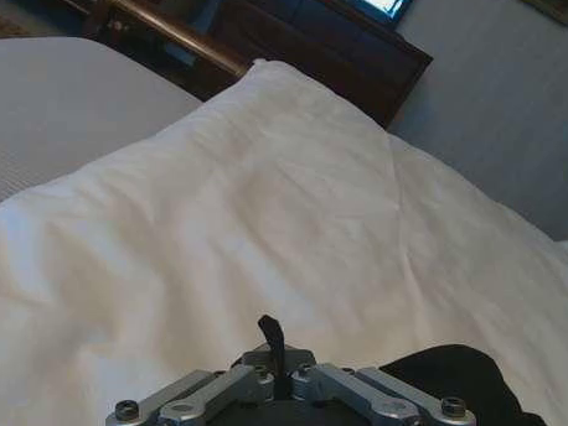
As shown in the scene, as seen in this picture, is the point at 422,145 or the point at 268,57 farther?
the point at 422,145

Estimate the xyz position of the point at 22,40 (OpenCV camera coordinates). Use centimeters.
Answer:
(-56.7, -37.6, 104.5)

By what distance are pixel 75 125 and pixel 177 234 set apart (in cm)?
57.2

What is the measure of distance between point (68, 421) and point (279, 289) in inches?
7.37

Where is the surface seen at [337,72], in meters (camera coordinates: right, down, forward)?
(0.292, -0.770, 2.778)

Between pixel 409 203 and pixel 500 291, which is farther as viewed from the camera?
pixel 409 203

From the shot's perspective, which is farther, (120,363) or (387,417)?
(120,363)

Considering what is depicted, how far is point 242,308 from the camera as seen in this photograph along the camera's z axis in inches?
12.03

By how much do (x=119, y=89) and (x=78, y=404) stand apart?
1002mm

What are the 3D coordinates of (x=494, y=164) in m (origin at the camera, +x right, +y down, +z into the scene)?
(1.368, -0.315, 3.328)

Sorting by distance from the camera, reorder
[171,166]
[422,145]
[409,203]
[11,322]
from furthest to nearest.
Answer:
[422,145]
[409,203]
[171,166]
[11,322]

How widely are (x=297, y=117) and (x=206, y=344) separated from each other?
68.5cm

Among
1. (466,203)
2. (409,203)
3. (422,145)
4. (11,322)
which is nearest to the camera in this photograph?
(11,322)

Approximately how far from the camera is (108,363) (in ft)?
0.68

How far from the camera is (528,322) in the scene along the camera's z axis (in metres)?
0.58

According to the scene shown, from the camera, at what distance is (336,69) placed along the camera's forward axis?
2774mm

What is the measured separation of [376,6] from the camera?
3069 mm

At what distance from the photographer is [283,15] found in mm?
2709

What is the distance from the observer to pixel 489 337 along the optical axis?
47.8 centimetres

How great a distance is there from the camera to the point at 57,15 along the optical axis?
302.0cm

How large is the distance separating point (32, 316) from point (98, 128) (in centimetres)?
70.7

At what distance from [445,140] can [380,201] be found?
2.85 metres

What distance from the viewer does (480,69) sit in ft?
10.33
